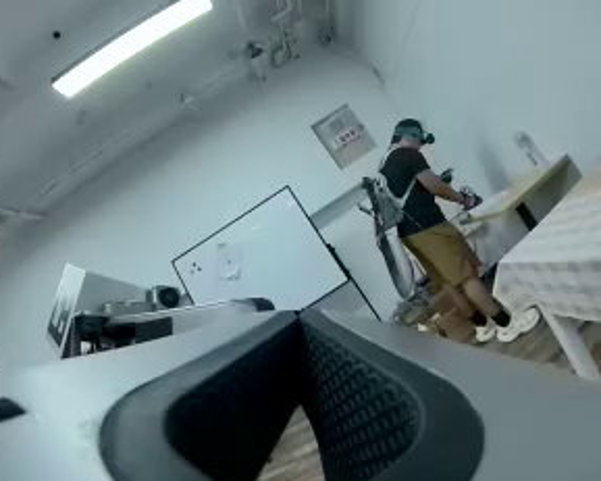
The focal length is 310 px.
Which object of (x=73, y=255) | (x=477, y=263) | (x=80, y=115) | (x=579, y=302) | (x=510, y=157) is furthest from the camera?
(x=73, y=255)

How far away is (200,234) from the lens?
121.39 inches

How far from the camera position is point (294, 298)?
2545 mm

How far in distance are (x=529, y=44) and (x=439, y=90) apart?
104.3 cm

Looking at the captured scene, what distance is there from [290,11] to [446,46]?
1508mm

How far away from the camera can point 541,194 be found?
1835 millimetres

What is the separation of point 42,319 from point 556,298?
445.3 cm

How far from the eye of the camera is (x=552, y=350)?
4.251ft

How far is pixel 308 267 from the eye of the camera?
2.534 metres

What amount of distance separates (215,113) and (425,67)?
217.9 cm

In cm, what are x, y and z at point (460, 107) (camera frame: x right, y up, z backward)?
(129.1, 100.3, -216.6)

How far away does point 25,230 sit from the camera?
10.413ft

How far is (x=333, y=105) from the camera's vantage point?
3.056 m

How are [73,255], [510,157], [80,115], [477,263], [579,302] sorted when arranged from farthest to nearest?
[73,255] → [80,115] → [510,157] → [477,263] → [579,302]

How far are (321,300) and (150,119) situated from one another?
2394mm

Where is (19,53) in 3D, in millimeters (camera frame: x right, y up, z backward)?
(-2248, 1314, -1662)

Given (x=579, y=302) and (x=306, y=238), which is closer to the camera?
(x=579, y=302)

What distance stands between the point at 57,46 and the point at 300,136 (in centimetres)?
239.6

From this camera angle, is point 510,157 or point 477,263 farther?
point 510,157

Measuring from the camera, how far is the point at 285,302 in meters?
2.552

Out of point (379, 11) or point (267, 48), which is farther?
point (267, 48)

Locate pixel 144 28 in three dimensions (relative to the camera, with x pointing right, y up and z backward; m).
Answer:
(-1.037, 1.319, -1.588)

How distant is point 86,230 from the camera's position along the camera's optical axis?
313.3cm
